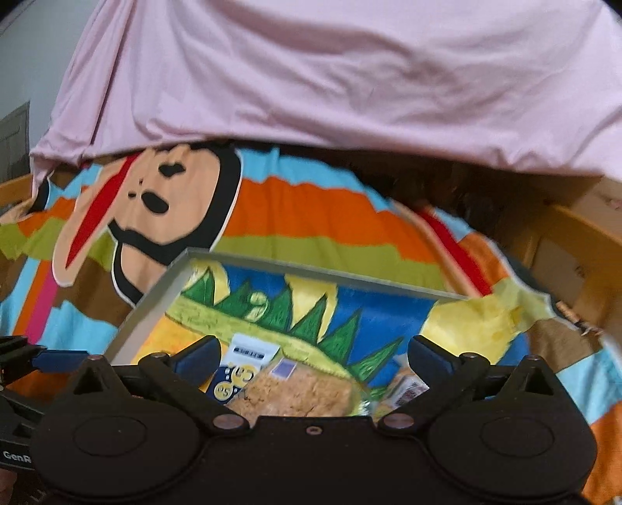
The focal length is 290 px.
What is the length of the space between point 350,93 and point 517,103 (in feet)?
0.781

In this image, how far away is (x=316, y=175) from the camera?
383mm

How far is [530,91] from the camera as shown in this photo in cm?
25.6

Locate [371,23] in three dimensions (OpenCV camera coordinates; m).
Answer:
(0.080, -0.344, 0.294)

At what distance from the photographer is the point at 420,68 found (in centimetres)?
29.4

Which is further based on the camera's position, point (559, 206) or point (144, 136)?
point (144, 136)

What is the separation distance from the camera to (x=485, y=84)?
0.274 m

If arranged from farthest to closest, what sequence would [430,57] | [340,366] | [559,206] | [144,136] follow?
[144,136]
[559,206]
[430,57]
[340,366]

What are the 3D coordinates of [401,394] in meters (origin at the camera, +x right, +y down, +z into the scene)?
(0.060, 0.087, 0.182)

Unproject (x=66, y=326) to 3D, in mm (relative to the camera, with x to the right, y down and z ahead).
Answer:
(-257, 60, 216)

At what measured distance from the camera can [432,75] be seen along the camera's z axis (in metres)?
0.293

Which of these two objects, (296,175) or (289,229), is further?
(296,175)

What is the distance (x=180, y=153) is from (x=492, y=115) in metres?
0.460

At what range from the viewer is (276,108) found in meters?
0.381

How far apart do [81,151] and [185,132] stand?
36.2cm

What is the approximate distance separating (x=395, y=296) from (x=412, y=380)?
0.098 metres

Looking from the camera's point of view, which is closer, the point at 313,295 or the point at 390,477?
the point at 390,477

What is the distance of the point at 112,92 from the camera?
0.499m

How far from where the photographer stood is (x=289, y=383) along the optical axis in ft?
0.645

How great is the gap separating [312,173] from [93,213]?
34.1cm

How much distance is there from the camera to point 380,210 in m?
0.360

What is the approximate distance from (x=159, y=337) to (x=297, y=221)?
198 mm

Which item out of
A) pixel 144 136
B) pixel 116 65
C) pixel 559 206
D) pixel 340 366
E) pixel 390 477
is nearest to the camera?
pixel 390 477
